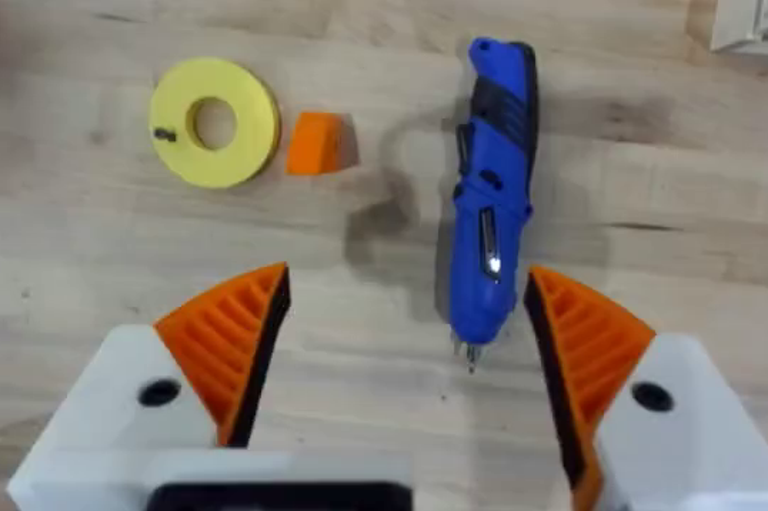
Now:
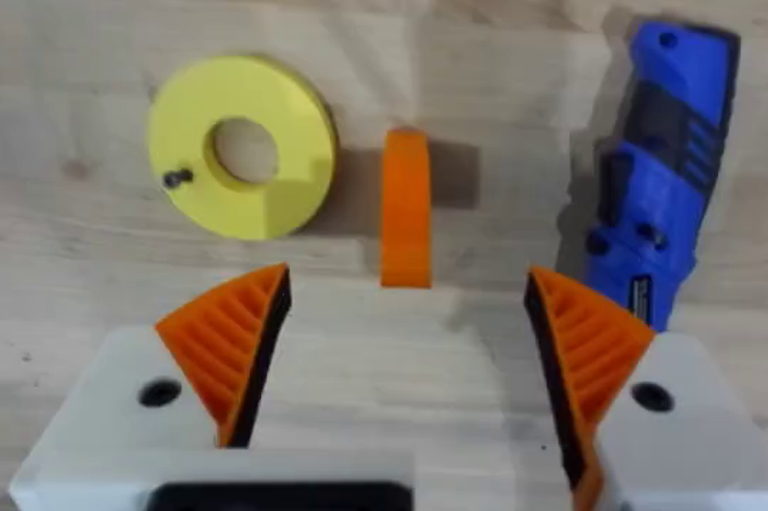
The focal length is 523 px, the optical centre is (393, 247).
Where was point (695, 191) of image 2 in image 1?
[517, 148]
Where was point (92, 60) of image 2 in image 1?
[120, 62]
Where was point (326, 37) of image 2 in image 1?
[275, 52]
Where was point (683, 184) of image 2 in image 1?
[507, 141]
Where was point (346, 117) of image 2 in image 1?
[286, 103]
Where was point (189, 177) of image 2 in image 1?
[173, 138]
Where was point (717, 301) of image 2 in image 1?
[567, 259]
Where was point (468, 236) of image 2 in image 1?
[374, 197]
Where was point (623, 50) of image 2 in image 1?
[469, 64]
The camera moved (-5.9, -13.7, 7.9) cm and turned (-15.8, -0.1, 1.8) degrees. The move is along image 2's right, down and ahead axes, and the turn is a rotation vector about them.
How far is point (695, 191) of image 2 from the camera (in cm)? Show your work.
Same point in image 1: (517, 148)
Lens distortion: small
With the camera's turn undone = (517, 148) rotated by (15.8, 0.1, -1.8) degrees = (524, -19)
Shift in y = -19 - 191 = -210 px
Pixels from centre = -19 - 247 = -266 px
Depth = (focal length * move down - pixels from centre * move ahead) / shift = (523 * (-13.7) - (-266) * 7.9) / (-210) = (-7165.1 - (-2101.4)) / (-210) = -5063.7 / (-210) = 24.1 cm
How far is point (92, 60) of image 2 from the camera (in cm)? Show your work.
Same point in image 1: (120, 62)
Lens distortion: small
With the camera's turn undone = (120, 62) rotated by (15.8, 0.1, -1.8) degrees = (71, -112)
Shift in y = -112 - 60 = -172 px
Pixels from centre = -112 - 247 = -359 px
Depth = (focal length * move down - pixels from centre * move ahead) / shift = (523 * (-13.7) - (-359) * 7.9) / (-172) = (-7165.1 - (-2836.1)) / (-172) = -4329 / (-172) = 25.2 cm
